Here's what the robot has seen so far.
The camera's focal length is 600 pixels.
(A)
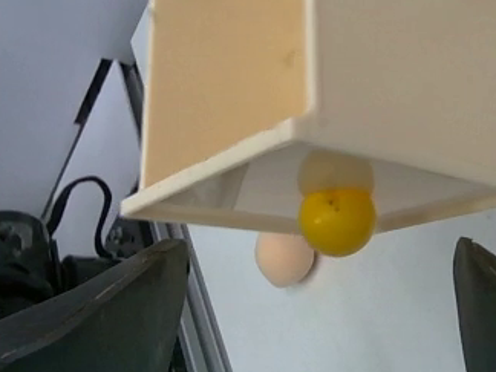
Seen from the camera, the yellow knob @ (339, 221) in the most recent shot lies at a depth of 0.141 metres.
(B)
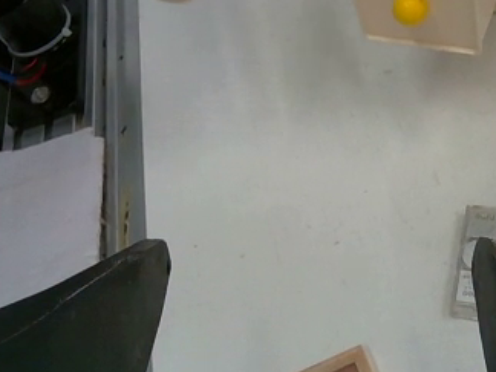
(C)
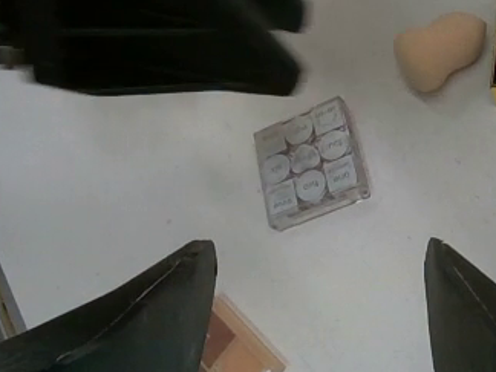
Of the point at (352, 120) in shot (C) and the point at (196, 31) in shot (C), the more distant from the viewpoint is the point at (352, 120) in shot (C).
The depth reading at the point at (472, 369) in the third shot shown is 0.093 metres.
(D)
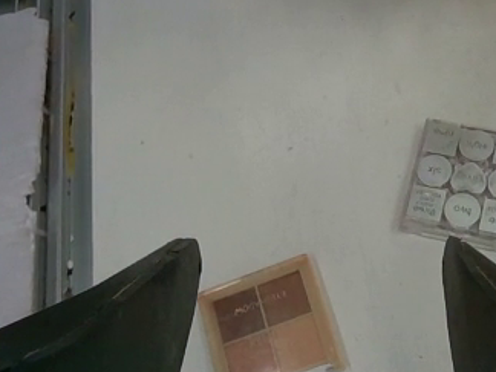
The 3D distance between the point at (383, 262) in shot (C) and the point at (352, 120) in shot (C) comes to 0.098 metres.
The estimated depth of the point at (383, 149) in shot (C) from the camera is 0.361 metres.
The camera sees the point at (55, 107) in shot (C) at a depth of 0.546 metres.
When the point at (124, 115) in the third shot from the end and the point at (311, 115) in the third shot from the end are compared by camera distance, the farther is the point at (124, 115) in the third shot from the end.
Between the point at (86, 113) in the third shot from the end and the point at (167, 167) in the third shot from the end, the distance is 0.111 metres.
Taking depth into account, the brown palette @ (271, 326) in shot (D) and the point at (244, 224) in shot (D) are 0.067 metres apart.
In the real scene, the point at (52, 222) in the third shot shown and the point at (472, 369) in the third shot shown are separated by 0.440 metres, point to point.
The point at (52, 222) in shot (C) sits 0.493 metres from the camera.
